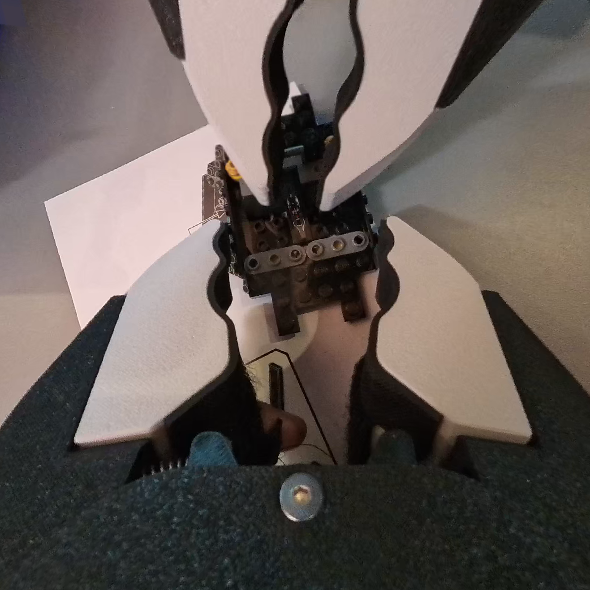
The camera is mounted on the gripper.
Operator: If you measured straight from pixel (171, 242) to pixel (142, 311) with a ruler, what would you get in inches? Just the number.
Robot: 3.0
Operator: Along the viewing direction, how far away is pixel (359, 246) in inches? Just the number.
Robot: 5.2
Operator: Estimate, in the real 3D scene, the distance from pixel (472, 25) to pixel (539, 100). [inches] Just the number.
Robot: 4.0
